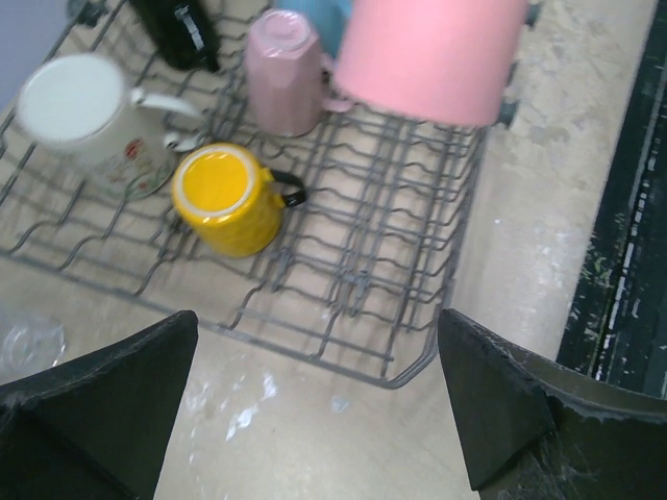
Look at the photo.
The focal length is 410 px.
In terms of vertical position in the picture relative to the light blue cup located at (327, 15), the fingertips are further down.
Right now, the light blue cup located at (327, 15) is 16 inches from the gripper tips.
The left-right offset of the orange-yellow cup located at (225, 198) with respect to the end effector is 4 inches to the left.
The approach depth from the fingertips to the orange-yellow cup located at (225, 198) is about 8 inches.
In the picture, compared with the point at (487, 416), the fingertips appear higher.
